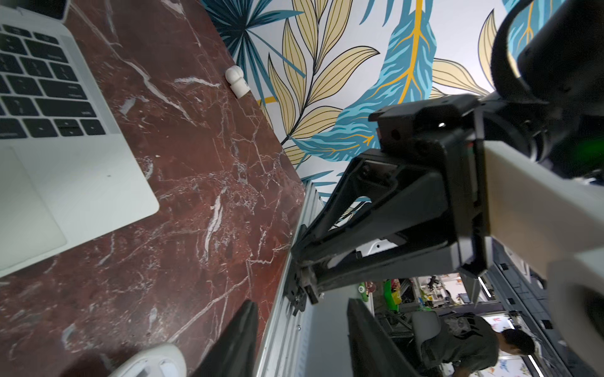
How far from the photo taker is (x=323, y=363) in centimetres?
45.9

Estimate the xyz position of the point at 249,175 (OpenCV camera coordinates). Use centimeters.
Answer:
(-11.2, -2.4, 45.3)

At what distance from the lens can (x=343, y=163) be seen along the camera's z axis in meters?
0.712

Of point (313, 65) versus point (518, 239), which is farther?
point (313, 65)

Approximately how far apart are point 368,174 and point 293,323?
1.272ft

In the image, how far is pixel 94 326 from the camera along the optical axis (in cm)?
18.4

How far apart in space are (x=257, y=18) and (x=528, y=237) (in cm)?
67.8

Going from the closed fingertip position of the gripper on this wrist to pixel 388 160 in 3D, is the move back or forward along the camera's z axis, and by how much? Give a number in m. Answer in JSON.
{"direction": "forward", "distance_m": 0.030}

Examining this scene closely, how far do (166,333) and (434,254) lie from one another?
272mm

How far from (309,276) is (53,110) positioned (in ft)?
0.913

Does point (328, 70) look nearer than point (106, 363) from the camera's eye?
No

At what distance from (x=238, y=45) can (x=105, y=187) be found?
54.0 centimetres

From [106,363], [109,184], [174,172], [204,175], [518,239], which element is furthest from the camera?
[204,175]

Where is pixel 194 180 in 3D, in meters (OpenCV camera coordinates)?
(-0.165, -0.010, 0.327)

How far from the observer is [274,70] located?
61.2 cm

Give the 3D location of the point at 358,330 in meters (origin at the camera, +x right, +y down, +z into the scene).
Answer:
(0.021, 0.049, 0.077)

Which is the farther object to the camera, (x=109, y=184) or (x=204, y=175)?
(x=204, y=175)

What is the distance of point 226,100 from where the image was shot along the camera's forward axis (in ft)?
1.542

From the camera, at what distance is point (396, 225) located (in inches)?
4.11

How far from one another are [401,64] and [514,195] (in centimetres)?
57.1

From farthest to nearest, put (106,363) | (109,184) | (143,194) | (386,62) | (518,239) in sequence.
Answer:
1. (386,62)
2. (143,194)
3. (109,184)
4. (106,363)
5. (518,239)

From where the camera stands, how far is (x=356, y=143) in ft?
2.199

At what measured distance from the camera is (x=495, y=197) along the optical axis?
10.5 cm

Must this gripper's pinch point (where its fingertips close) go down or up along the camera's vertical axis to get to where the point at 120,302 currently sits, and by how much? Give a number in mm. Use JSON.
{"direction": "down", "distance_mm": 54}

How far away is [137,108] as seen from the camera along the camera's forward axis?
283mm

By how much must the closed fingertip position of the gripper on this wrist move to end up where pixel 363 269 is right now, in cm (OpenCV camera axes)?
(3.2, -1.0, 1.7)

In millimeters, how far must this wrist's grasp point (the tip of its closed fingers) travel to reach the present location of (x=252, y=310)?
22
